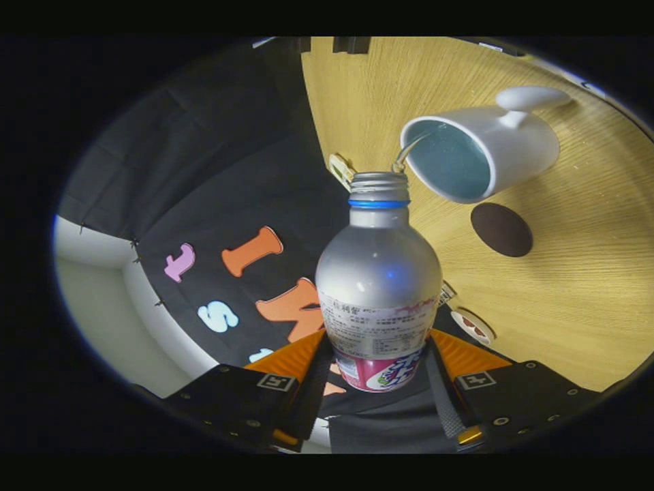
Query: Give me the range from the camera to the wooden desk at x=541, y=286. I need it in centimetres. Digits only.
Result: 15.3
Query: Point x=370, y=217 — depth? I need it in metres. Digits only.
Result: 0.090
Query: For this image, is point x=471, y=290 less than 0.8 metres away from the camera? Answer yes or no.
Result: yes
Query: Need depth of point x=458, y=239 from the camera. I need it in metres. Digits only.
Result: 0.288
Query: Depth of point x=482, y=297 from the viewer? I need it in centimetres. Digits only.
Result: 31.5
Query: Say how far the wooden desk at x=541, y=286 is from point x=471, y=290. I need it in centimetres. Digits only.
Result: 20.4
